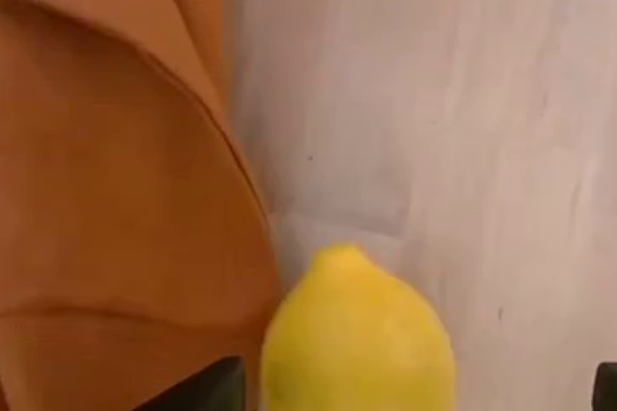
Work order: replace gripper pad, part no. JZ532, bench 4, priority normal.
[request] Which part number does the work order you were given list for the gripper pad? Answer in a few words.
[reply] JZ532
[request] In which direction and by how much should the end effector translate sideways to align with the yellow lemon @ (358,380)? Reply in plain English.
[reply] Measured sideways from the fingers, the position of the yellow lemon @ (358,380) is 1.2 cm left.
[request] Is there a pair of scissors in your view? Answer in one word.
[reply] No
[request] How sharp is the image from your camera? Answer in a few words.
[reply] Soft and somewhat blurry
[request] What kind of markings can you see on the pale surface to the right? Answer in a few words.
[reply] Faint streaks and small dark specks
